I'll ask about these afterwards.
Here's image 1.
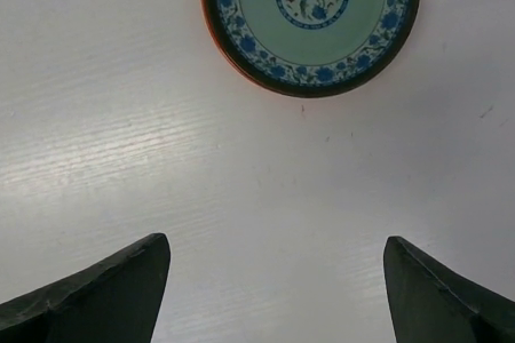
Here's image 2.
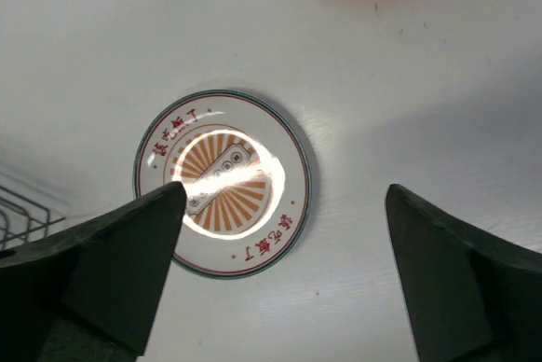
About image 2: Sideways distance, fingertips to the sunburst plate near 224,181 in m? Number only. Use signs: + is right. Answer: -0.066
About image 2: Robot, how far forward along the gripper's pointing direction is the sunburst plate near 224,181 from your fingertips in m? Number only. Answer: 0.122
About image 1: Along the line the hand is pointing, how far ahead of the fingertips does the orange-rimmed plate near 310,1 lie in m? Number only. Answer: 0.230
